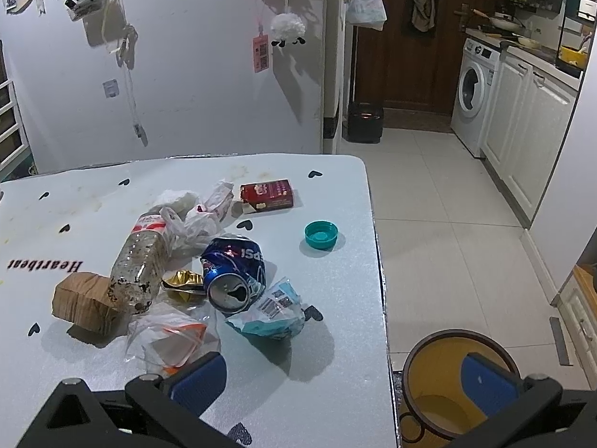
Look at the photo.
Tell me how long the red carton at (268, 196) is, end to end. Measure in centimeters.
9cm
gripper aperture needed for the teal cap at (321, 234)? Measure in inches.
2in
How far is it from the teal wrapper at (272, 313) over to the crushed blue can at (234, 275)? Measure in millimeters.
80mm
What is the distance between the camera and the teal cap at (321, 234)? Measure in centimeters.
54cm
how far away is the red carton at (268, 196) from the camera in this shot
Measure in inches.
23in
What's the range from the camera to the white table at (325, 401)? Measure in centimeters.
36cm
